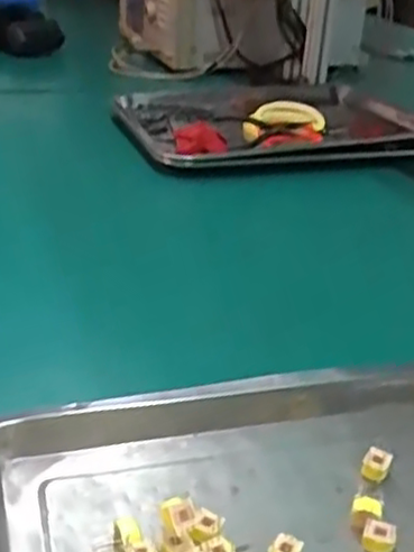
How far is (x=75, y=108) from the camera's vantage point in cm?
116.3

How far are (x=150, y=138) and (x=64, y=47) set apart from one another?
0.49m

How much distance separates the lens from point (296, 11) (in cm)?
120.6

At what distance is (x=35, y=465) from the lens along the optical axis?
43.1cm

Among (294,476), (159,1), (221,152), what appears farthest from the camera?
(159,1)

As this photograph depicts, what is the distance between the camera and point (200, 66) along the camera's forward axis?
49.98 inches

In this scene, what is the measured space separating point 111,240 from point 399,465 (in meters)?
0.86

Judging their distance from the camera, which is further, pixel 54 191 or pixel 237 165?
pixel 54 191

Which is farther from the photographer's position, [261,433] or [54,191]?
[54,191]

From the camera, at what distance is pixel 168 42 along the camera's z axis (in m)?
1.30

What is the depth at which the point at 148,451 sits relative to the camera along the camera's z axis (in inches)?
17.49

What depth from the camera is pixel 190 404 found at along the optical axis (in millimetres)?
460

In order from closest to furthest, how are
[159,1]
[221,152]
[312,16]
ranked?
[221,152], [312,16], [159,1]

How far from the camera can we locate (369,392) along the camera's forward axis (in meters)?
0.49

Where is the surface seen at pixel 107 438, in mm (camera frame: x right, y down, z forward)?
(-60, 97, 445)

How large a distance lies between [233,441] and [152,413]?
0.05m

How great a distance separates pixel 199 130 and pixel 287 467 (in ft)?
1.81

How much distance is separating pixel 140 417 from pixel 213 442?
47mm

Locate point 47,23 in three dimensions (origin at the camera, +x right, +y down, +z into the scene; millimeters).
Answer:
(-280, -441, 1372)

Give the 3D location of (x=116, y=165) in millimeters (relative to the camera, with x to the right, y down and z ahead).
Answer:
(-144, -174, 1221)

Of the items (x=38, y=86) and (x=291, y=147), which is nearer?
(x=291, y=147)

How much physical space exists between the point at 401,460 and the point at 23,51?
3.719ft

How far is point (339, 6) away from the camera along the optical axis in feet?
3.94
